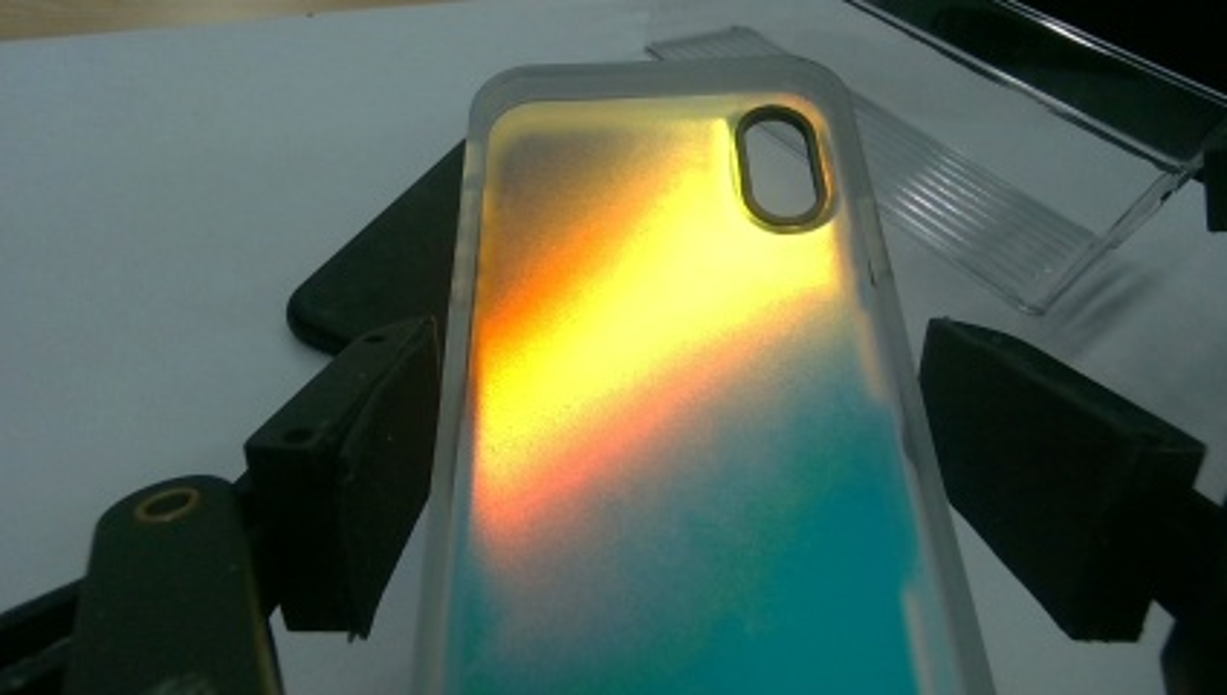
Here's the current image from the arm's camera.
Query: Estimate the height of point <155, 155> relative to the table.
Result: approx. 0.0 cm
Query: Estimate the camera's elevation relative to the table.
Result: approx. 15.2 cm
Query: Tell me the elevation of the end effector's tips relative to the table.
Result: approx. 7.0 cm
